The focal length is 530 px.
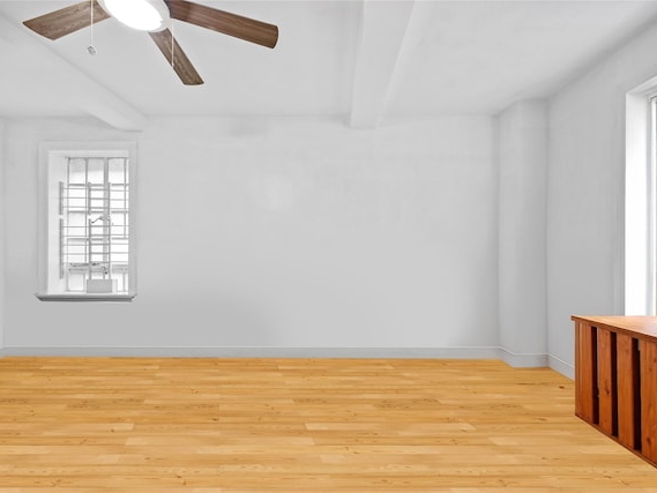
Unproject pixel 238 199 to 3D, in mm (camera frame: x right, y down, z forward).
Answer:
(-925, -486, 5423)

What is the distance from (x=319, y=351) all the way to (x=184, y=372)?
1.36 m

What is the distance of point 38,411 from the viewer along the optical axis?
140 inches

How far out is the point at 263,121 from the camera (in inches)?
213

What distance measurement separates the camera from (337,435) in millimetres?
3102

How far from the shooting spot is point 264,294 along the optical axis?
541 cm

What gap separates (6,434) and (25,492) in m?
0.90

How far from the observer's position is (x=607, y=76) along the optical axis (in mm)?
3859

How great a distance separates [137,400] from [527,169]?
3.89 metres

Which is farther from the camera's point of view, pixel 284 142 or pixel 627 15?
pixel 284 142

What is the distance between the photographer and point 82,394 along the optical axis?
3.98 m

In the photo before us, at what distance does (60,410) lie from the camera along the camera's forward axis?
11.8 feet

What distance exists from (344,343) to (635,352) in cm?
301

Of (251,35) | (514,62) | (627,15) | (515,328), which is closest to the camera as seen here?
(251,35)

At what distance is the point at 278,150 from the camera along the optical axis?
5.43 metres

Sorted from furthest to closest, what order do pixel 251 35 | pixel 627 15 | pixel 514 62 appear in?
1. pixel 514 62
2. pixel 627 15
3. pixel 251 35

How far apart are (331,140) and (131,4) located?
137 inches

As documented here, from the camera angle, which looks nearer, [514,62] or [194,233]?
[514,62]

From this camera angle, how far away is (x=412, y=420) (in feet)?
11.1

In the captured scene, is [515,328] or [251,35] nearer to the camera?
[251,35]

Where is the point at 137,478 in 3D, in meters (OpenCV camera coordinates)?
(-0.91, 1.11, 2.52)

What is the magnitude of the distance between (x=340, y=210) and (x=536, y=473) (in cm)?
333

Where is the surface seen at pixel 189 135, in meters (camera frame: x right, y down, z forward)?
(-1.42, -1.14, 5.42)
